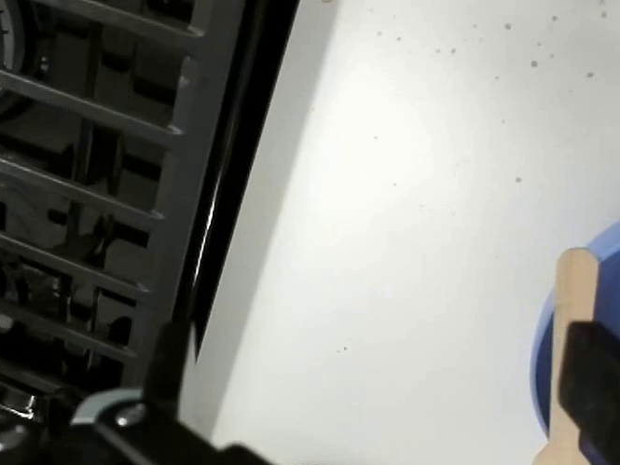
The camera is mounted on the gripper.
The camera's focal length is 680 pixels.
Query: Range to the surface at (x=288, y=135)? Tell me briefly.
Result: Somewhere near 38.5 centimetres.
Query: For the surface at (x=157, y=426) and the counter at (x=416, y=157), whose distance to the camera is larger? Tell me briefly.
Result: The counter at (x=416, y=157) is deeper.
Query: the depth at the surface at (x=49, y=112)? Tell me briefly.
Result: I'd say 42.1 centimetres.
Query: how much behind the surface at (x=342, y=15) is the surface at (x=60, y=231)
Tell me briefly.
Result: Approximately 7.9 centimetres.
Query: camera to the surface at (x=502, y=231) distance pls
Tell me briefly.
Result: The camera is 38.2 centimetres from the surface at (x=502, y=231).
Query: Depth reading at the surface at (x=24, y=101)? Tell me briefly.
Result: 42.3 centimetres from the camera.
